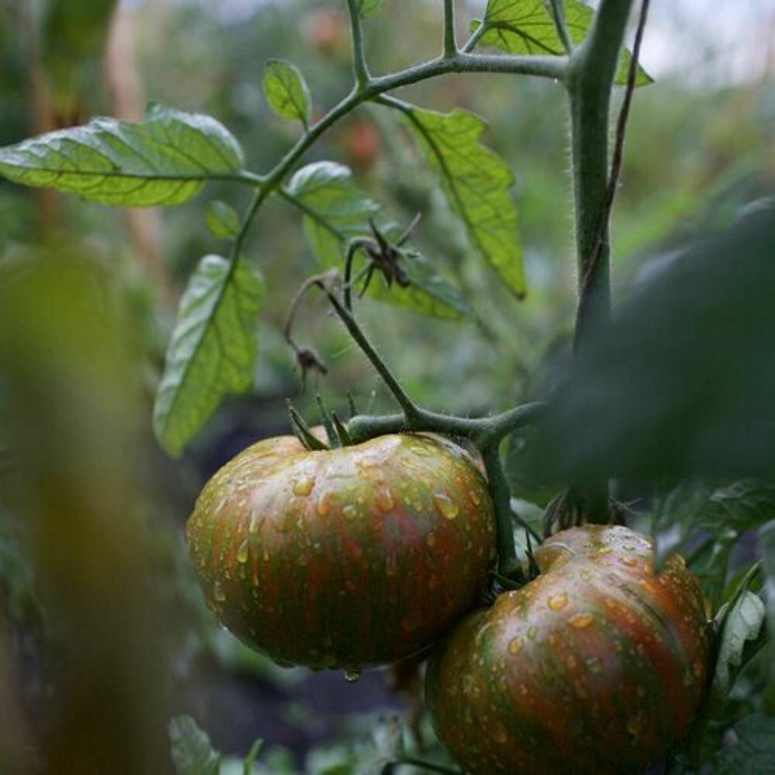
Q: To pick up the wet leaf located at column 208, row 349, how wide is it across?
A: 1.1 inches.
Q: Does the tomato located at column 343, row 547 stretch wider than 1 inch?
A: Yes.
Q: How far does the wet leaf located at column 208, row 349 extend at its longest?
A: 2.7 inches.
Q: Pick the nearer of the wet leaf located at column 208, row 349 and the thick green stem located at column 447, row 425.
A: The thick green stem.
Q: How far is it from the thick green stem located at column 447, row 425 over to the tomato located at column 343, row 547?
A: 2.2 inches.
